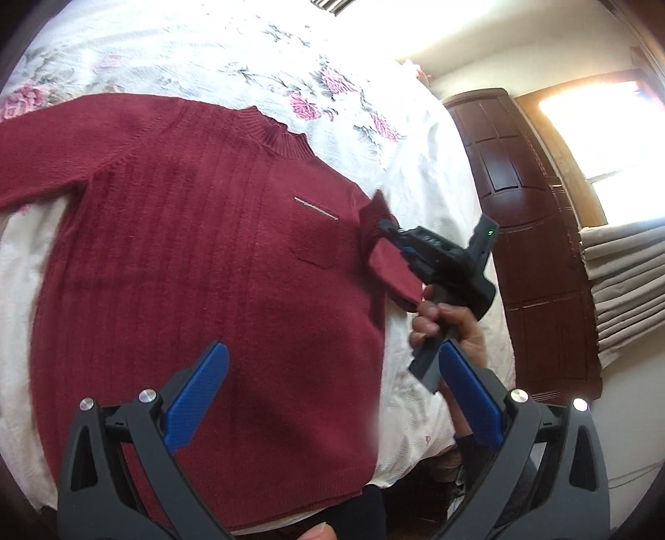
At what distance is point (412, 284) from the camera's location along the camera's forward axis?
19.94 inches

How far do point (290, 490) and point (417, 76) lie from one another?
2081 millimetres

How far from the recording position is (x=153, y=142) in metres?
0.216

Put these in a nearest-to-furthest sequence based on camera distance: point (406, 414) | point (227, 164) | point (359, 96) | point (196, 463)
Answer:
1. point (196, 463)
2. point (227, 164)
3. point (406, 414)
4. point (359, 96)

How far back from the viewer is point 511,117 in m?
1.011

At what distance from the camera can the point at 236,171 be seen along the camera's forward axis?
0.977 feet

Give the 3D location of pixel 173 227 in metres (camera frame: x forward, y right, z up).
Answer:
(0.227, -0.168, 0.048)

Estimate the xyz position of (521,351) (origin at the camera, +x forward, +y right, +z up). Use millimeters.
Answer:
(784, 750, -313)

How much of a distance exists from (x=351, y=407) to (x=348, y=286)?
0.600 feet

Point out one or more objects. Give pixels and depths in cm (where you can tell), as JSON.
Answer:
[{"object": "sweater", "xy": [187, 270], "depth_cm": 23.2}, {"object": "floral bedspread", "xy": [258, 54]}, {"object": "chest pocket", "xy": [317, 236], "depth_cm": 36.8}]

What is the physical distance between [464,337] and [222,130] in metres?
0.435

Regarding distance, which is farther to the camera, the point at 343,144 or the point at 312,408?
the point at 343,144

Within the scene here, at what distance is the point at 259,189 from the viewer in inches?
12.49

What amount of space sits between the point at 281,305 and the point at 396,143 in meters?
0.640

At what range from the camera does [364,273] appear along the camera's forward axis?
41.9cm

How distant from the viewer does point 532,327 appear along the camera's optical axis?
2.569ft

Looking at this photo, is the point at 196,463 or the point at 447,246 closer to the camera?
the point at 196,463

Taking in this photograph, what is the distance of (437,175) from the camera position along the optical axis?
76.4 cm
